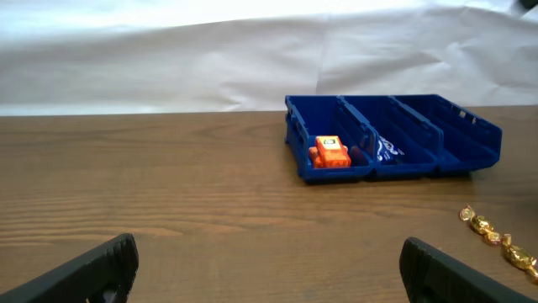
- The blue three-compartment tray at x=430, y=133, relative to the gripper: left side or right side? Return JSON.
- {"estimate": "right"}
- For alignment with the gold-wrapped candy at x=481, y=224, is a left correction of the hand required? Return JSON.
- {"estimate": false}
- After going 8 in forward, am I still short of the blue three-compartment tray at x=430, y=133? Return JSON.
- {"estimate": true}
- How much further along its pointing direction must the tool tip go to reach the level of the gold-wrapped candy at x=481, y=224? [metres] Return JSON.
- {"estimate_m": 0.199}
